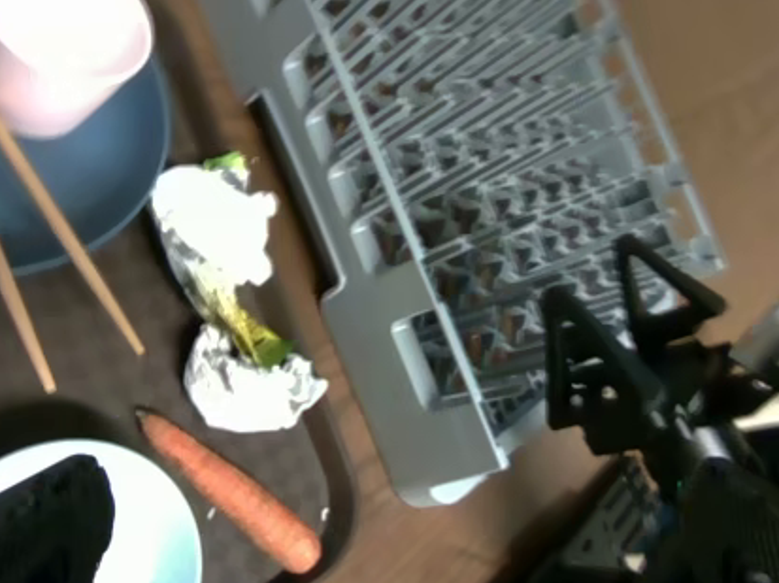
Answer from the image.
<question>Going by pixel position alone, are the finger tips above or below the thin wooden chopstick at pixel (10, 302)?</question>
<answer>Below</answer>
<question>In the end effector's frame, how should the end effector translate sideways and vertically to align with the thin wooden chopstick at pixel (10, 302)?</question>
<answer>Left by 17.4 centimetres, down by 6.1 centimetres</answer>
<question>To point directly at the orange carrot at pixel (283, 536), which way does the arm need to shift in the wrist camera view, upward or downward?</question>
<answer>Down</answer>
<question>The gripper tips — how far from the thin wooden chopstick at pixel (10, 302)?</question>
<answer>25.1 centimetres</answer>
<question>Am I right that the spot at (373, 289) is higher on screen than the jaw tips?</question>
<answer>Yes</answer>
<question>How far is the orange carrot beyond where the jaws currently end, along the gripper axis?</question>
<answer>17.2 centimetres</answer>
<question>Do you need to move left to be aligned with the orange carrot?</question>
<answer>Yes</answer>
